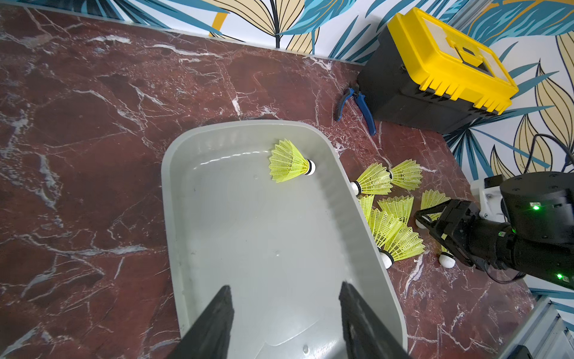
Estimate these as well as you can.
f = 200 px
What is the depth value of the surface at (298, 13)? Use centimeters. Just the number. 46.2
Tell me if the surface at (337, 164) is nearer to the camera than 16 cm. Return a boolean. False
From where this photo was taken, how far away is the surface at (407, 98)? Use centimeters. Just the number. 45.5
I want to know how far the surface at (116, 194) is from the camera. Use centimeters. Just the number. 25.4
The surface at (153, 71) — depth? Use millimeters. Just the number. 338
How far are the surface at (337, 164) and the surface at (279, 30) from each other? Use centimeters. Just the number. 36.0
